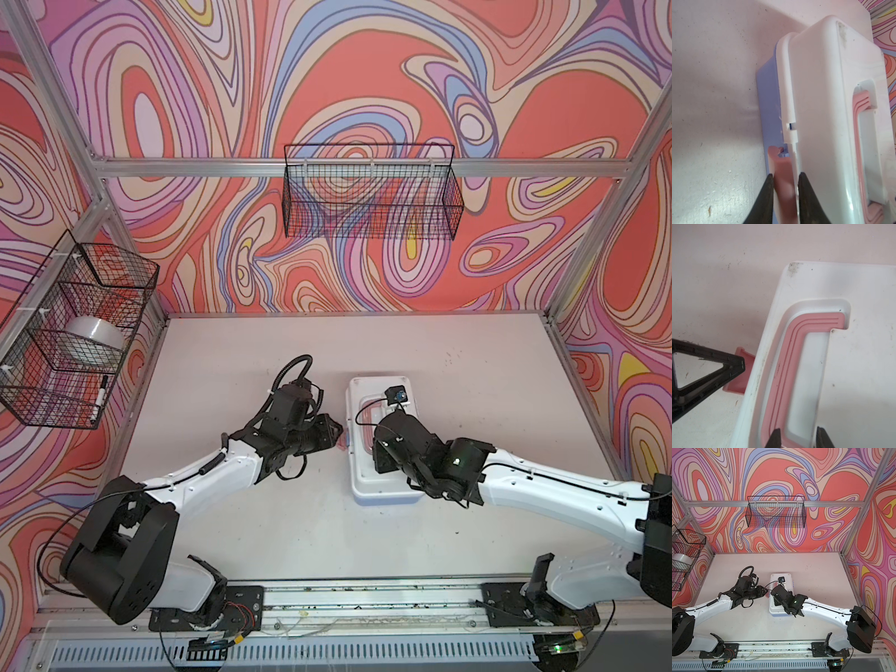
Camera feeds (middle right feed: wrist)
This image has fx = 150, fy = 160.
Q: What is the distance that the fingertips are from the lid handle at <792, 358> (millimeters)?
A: Close to 67mm.
